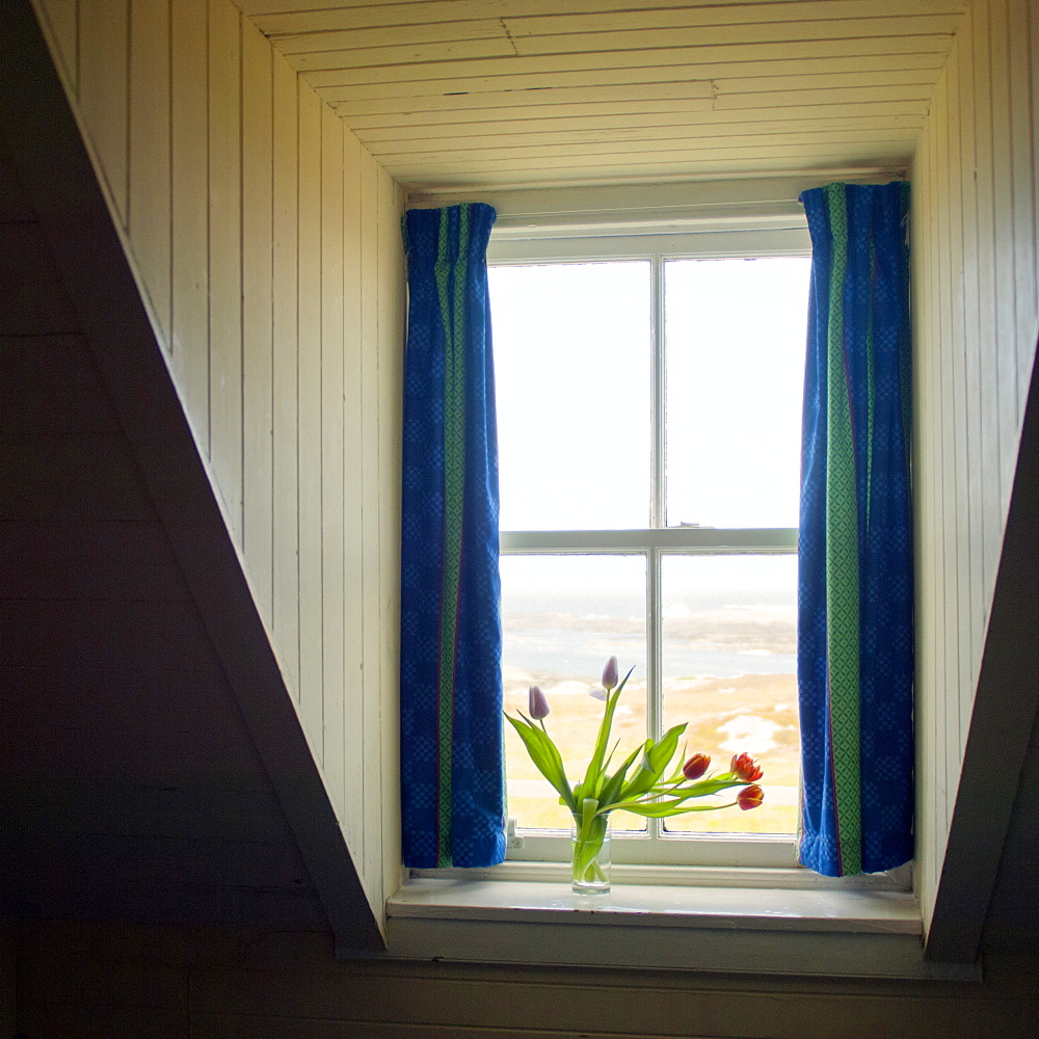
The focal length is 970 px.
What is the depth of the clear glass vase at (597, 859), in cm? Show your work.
Edge pixels: (598, 815), (598, 893)
Actual size: about 16.5 cm
Size in the image = 893 - 815 = 78 px
Distance from the camera = focal length * actual size / size in the image = 970 * 16.5 / 78 = 205.2 cm
